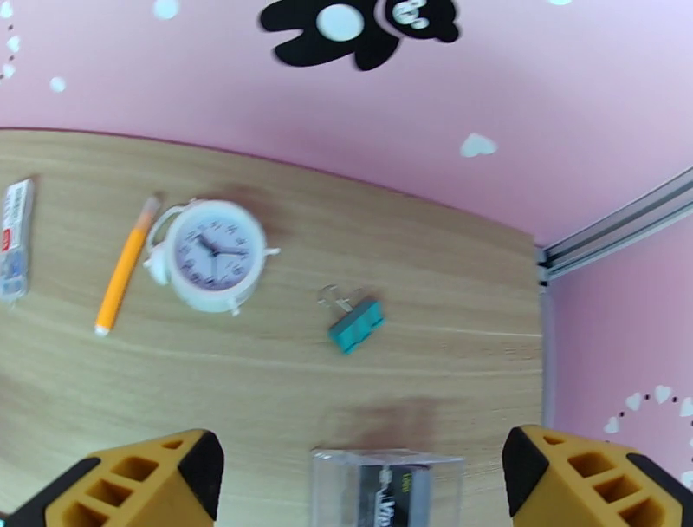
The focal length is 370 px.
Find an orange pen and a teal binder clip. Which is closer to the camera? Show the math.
Orange pen: at (126, 264), depth ≈ 27.0 cm
Teal binder clip: at (359, 319), depth ≈ 32.7 cm
Depths: 27.0 < 32.7
Closer to the camera: orange pen
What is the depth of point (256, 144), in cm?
34.6
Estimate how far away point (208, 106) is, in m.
0.293
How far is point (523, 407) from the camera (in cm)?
38.0
